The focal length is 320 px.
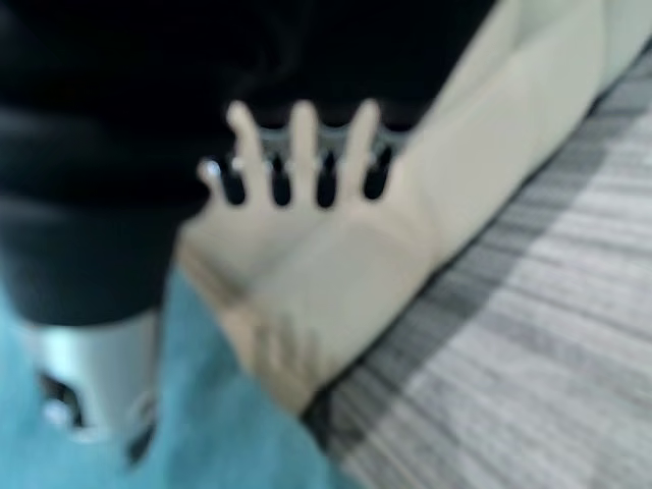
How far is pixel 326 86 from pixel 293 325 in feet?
0.955

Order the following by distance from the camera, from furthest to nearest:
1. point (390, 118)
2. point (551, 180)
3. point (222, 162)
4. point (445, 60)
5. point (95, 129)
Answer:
point (551, 180)
point (222, 162)
point (390, 118)
point (445, 60)
point (95, 129)

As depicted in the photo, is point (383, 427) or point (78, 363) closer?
point (78, 363)

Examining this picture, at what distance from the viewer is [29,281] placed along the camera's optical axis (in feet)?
0.210

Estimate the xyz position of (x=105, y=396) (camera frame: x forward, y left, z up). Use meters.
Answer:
(0.082, 0.052, -0.035)

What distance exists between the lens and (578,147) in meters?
0.557

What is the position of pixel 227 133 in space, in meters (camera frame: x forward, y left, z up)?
(0.062, 0.016, 0.025)

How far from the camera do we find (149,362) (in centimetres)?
8.7

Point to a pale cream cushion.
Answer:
[409,224]

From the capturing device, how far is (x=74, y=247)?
0.202 feet

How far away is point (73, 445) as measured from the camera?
0.129m

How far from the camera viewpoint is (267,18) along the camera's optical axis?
51mm

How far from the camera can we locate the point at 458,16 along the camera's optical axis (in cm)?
6.2

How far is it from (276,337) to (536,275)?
35.9cm

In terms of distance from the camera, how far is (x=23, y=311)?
6.9cm

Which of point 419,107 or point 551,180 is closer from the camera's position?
point 419,107

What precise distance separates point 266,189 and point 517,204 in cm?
45.8

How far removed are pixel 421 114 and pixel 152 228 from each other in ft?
0.242
